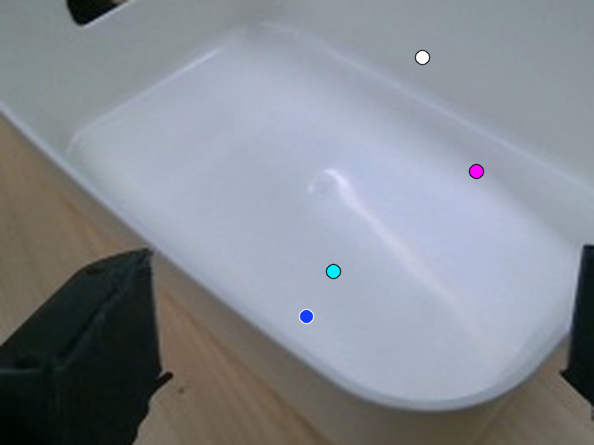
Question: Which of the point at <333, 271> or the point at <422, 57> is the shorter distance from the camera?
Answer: the point at <333, 271>

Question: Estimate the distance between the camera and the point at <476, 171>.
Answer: approx. 11.8 in

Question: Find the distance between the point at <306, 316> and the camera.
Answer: approx. 10.1 in

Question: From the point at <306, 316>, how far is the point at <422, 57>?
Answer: approx. 6.3 in

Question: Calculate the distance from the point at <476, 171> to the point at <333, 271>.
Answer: approx. 3.7 in

